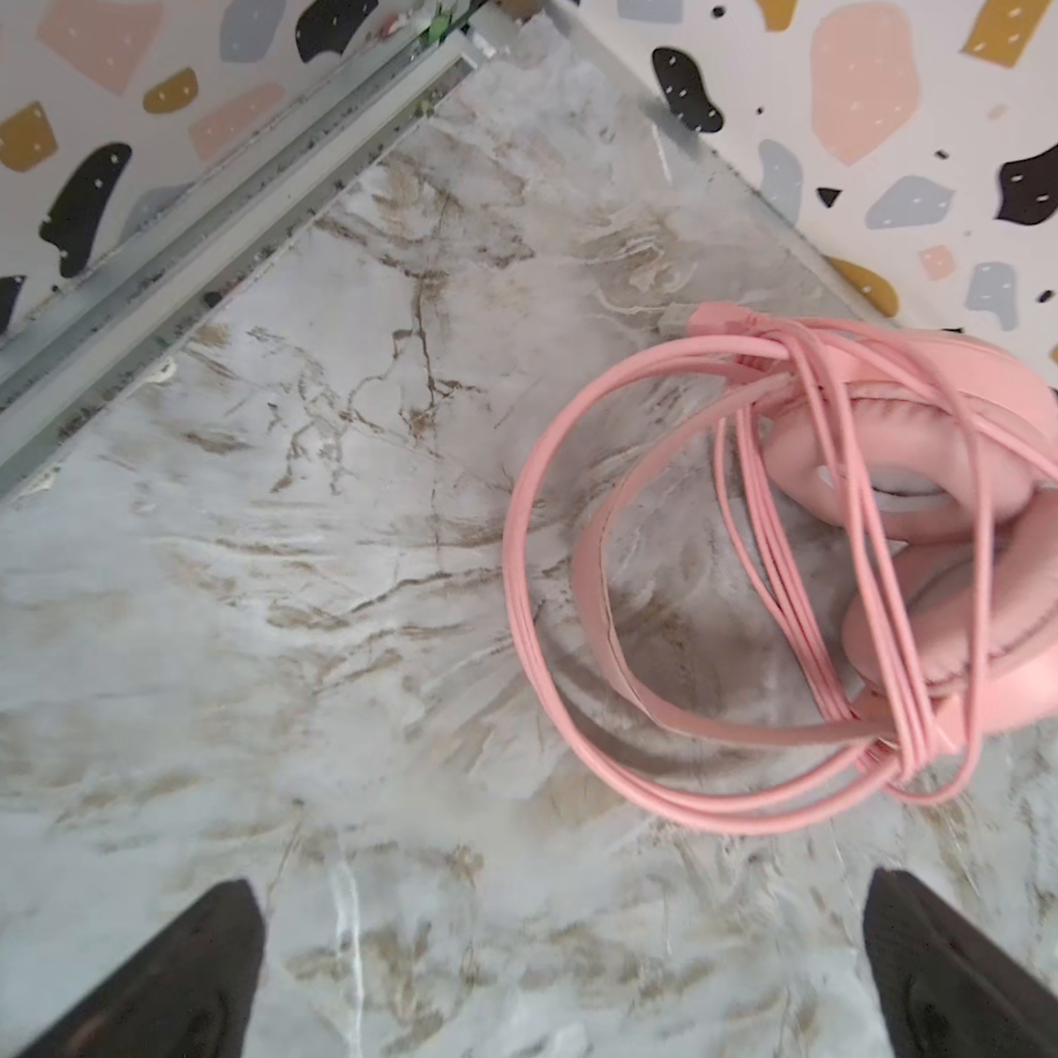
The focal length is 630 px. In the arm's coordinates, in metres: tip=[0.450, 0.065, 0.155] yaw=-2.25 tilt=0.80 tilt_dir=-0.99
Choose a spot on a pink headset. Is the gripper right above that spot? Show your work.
Pink headset: pixel (988, 624)
Where the gripper would land: (436, 829)
Offset right in the picture ≈ 0.165 m
Offset up in the picture ≈ 0.061 m
Picture right, in the arm's axes = (cos(yaw), sin(yaw)) = (cos(-2.25), sin(-2.25)) = (-0.628, -0.778)
Picture up, in the arm's axes = (-sin(yaw), cos(yaw)) = (0.778, -0.628)
Move = offset right × picture right + offset up × picture up = 0.165 × (-0.628, -0.778) + 0.061 × (0.778, -0.628) = (-0.056, -0.167) m
New position = tip + move = (0.450, 0.065) + (-0.056, -0.167) = (0.394, -0.102) m
Distance to move = √((-0.056)² + (-0.167)²) = 0.176 m
Lined up (within 0.02 m)? 0.176 ≥ 0.02, so no
